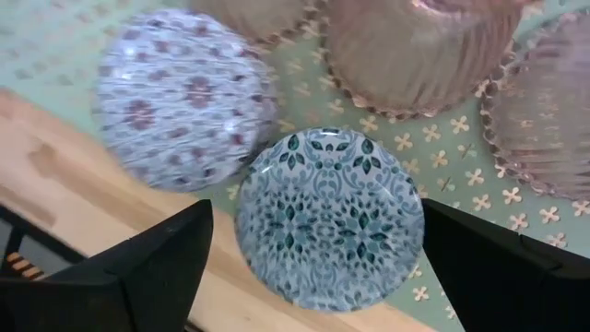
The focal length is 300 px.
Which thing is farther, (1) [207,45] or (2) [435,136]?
(2) [435,136]

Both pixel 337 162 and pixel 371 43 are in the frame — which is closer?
pixel 337 162

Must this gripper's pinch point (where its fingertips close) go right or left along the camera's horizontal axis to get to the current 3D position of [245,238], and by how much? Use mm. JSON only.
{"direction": "left", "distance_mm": 25}

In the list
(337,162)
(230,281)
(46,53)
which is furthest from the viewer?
(230,281)

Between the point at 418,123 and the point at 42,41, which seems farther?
the point at 42,41

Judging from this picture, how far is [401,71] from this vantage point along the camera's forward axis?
0.377ft

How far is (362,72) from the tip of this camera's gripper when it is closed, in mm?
59

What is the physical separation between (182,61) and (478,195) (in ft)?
0.40

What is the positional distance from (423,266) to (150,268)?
0.11 m

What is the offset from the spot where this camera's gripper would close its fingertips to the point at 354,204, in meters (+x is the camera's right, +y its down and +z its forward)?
(0.008, -0.007, -0.020)

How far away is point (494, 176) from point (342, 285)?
7.8 cm

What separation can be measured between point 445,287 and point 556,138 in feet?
0.22

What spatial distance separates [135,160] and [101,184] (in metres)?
0.27

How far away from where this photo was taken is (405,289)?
0.14 metres

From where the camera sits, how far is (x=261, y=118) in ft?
0.33

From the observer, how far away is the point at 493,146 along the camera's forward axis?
0.12 metres

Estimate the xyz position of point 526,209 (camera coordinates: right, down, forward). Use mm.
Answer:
(93, 18, 118)

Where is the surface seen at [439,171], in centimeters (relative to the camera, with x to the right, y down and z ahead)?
(6.0, 0.3, 12.2)

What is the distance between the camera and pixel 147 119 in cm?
10.1

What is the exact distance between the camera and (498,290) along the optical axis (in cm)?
7.1

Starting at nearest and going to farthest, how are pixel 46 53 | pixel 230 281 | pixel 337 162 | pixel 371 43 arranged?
pixel 337 162 → pixel 371 43 → pixel 46 53 → pixel 230 281

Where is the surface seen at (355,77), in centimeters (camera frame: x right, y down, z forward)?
(2.5, -3.6, 12.1)

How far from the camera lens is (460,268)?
0.08 meters

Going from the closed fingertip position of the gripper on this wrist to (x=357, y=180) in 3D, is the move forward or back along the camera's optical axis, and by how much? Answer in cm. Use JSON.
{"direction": "back", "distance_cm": 2.1}

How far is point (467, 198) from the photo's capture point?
12.2 centimetres

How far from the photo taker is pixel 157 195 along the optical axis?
0.31m

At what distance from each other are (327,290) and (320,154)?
0.137 feet
